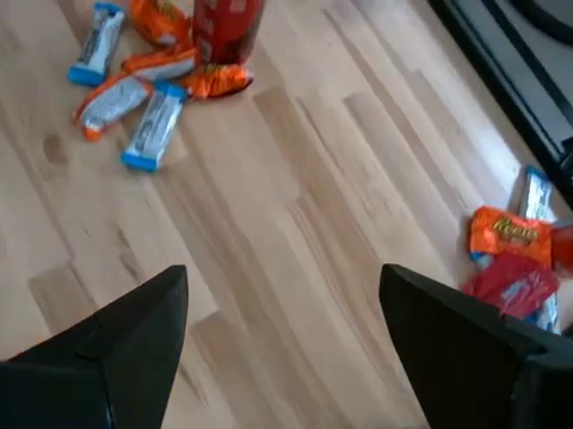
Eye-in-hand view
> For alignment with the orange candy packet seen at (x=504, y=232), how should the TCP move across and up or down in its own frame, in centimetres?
The in-plane displacement from the gripper axis to the orange candy packet seen at (x=504, y=232) amounts to 25.2 centimetres right and 10.5 centimetres down.
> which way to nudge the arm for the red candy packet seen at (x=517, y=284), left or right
I'd say right.
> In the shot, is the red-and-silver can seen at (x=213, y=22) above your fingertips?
Yes.
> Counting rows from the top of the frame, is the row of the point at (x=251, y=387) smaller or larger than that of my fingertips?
The row number is larger for the point at (x=251, y=387).
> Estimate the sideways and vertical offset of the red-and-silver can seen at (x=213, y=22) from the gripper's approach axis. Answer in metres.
To center the red-and-silver can seen at (x=213, y=22) on the tool axis, the gripper moves 0.047 metres left and 0.096 metres up.
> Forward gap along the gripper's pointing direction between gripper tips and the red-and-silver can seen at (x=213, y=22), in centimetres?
Roughly 28.4 centimetres ahead of the tips.
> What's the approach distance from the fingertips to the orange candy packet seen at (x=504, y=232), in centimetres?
It's 27.7 centimetres.
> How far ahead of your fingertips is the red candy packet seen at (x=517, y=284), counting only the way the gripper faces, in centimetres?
Looks like 24.6 centimetres.
